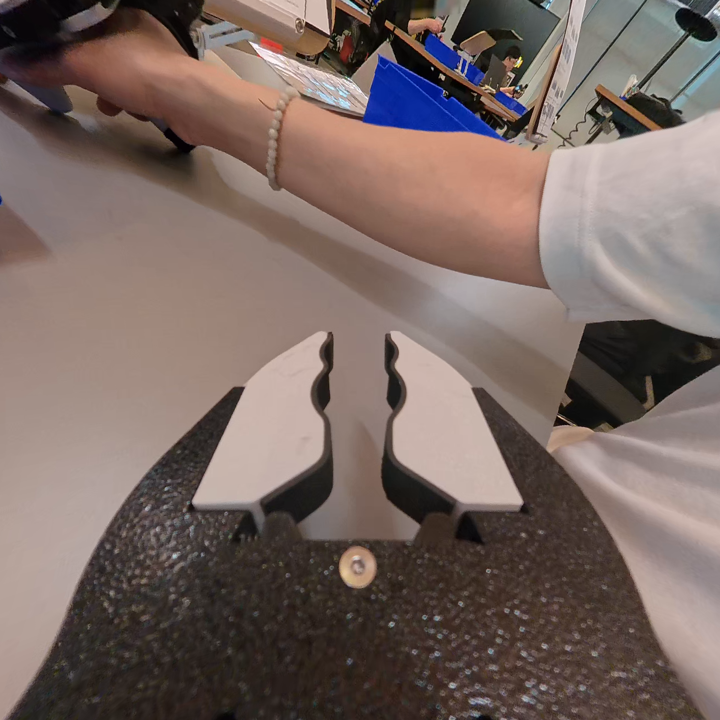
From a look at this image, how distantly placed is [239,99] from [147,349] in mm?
184

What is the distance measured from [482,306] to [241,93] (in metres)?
0.308

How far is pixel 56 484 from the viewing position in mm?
120

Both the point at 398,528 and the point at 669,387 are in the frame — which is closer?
the point at 398,528

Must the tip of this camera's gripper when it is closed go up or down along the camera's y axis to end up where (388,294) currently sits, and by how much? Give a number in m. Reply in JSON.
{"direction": "up", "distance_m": 0.054}

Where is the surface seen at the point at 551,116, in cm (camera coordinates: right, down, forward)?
(70.4, -89.4, 110.9)

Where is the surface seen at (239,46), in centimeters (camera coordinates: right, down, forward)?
(-23.8, -61.6, 59.4)

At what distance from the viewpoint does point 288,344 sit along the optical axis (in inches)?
8.32

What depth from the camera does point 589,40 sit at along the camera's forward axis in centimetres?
485.1

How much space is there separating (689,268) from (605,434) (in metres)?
0.150

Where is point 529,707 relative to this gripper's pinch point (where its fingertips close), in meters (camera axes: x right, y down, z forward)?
(0.021, 0.053, -0.107)

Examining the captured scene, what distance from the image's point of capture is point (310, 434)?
7.8 cm

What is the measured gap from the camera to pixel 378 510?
170 mm

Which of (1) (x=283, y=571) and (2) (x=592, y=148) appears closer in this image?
(1) (x=283, y=571)

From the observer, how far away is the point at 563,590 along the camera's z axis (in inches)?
1.94

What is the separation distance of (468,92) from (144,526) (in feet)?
14.030

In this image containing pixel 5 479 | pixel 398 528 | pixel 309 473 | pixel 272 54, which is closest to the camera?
pixel 309 473

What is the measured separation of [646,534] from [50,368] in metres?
0.350

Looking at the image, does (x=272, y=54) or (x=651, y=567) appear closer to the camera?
(x=651, y=567)

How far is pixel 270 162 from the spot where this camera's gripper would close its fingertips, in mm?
175

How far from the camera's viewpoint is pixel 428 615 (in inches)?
1.72

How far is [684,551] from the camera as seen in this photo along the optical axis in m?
0.175

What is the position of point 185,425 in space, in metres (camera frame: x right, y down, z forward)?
(-0.088, 0.033, 0.153)

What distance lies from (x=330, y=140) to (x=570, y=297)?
0.733ft

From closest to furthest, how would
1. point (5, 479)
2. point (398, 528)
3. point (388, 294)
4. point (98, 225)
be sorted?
point (5, 479) < point (398, 528) < point (98, 225) < point (388, 294)

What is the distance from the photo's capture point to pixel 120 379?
15.2 centimetres

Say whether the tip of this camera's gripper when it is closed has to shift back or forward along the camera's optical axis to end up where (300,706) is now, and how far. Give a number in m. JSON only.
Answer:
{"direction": "back", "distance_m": 0.107}
